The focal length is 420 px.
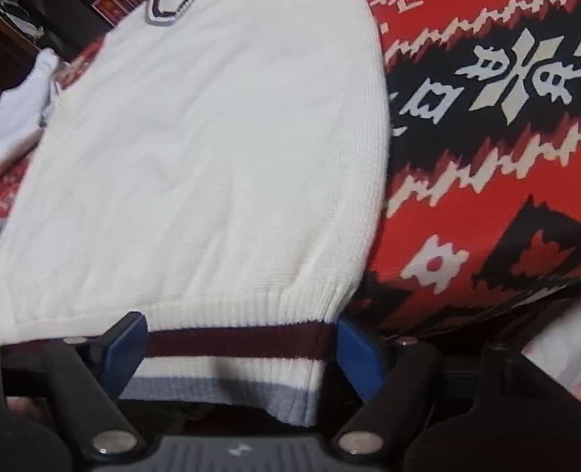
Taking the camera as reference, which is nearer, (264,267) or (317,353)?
(317,353)

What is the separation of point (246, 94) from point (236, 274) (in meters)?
0.12

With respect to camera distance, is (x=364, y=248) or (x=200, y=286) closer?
(x=364, y=248)

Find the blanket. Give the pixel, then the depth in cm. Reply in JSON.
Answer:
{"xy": [537, 73], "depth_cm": 15.7}

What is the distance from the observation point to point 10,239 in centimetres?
36.5

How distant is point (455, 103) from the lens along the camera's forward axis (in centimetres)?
17.7

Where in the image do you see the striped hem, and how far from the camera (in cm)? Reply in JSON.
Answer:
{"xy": [237, 339], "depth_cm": 17.3}

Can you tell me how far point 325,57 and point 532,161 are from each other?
5.30 inches

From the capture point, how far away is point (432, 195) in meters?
0.16

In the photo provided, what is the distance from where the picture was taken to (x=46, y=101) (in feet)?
1.75

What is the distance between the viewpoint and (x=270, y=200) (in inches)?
7.84

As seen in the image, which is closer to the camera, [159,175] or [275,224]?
[275,224]

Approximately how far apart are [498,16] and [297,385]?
0.21 meters

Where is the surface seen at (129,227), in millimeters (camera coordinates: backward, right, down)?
(-253, -103, -5)

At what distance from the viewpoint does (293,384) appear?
0.16 meters

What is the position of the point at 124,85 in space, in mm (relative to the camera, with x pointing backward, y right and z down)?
(-392, -172, -159)

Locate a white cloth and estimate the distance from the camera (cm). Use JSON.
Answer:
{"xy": [11, 130], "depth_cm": 53.3}

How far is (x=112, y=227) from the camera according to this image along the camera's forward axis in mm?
265

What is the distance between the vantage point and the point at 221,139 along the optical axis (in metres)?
0.24
